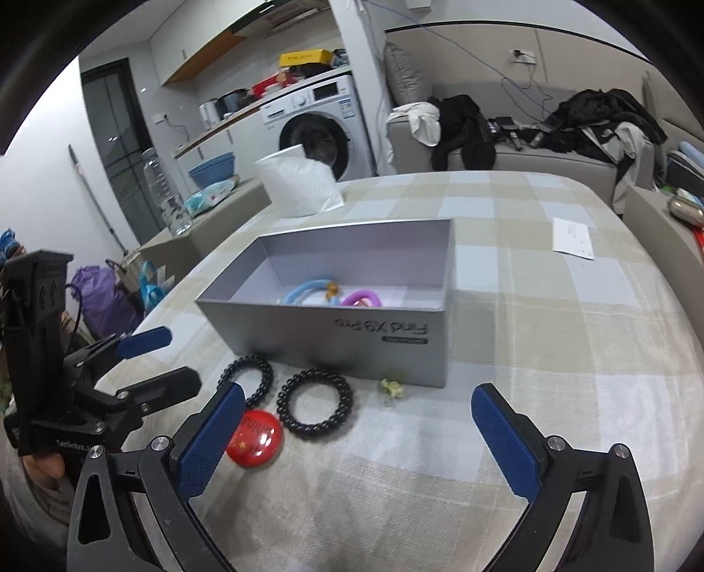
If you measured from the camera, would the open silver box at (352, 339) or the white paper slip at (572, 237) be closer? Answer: open silver box
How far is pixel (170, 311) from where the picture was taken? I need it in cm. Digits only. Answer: 32.2
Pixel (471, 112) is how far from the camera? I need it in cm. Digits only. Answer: 101.2
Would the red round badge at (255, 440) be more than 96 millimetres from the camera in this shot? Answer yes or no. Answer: yes
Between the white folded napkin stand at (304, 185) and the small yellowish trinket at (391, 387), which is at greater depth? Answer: white folded napkin stand
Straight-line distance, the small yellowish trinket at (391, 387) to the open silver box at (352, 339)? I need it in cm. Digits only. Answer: 4.1
